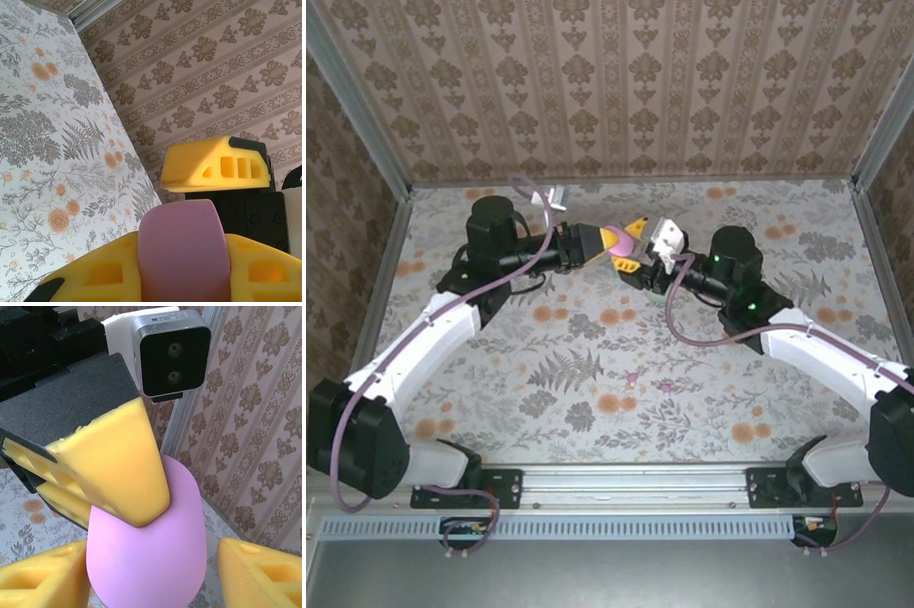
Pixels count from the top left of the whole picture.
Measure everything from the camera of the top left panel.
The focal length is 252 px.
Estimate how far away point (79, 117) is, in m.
0.566
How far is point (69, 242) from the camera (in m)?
0.421
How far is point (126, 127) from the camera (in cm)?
79.6
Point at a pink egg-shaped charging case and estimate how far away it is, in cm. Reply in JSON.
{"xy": [178, 245], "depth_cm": 6.8}
